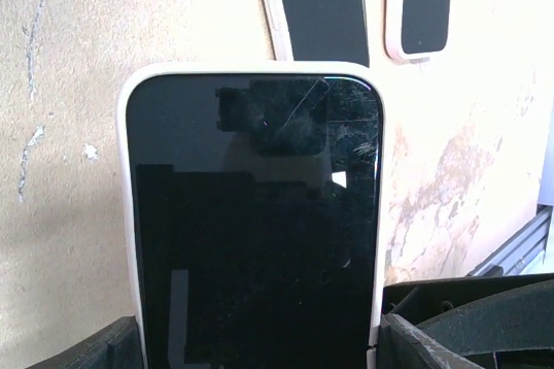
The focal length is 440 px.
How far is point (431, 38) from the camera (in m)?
0.329
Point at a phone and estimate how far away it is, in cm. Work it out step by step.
Pixel: (251, 142)
Endpoints: (131, 277), (382, 276)
Apparent size = √((382 - 131)² + (277 - 276)²) = 251 px
Physical size ≈ 7.3 cm
Depth = focal length · physical size / apparent size = 440 · 7.3 / 251 = 12.8 cm
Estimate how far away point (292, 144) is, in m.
0.120
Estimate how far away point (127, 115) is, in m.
0.116
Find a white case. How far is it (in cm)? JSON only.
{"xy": [339, 67], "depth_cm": 11.6}
